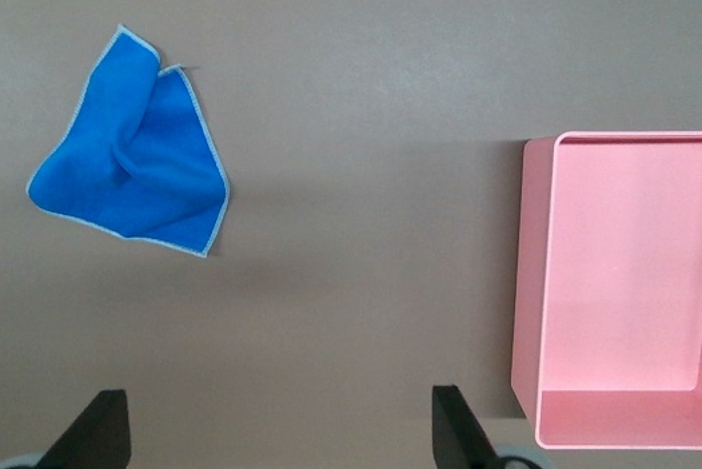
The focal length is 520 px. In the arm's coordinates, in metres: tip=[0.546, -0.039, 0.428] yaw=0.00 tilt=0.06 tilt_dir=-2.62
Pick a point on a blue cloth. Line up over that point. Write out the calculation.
Blue cloth: pixel (134, 171)
Where the gripper would land: (322, 204)
Gap right in the image ≈ -0.202 m
Gap up in the image ≈ 0.042 m
Image right, in the arm's axes = (cos(yaw), sin(yaw)) = (cos(0.00), sin(0.00)) = (1.000, 0.000)
Image up, in the arm's axes = (-sin(yaw), cos(yaw)) = (0.000, 1.000)
Move = gap right × image right + gap up × image up = -0.202 × (1.000, 0.000) + 0.042 × (0.000, 1.000) = (-0.202, 0.042) m
Goal = tip + move = (0.546, -0.039) + (-0.202, 0.042) = (0.344, 0.003) m
Distance to move = √((-0.202)² + 0.042²) = 0.206 m
Already lined up (within 0.02 m)? 0.206 ≥ 0.02, so no
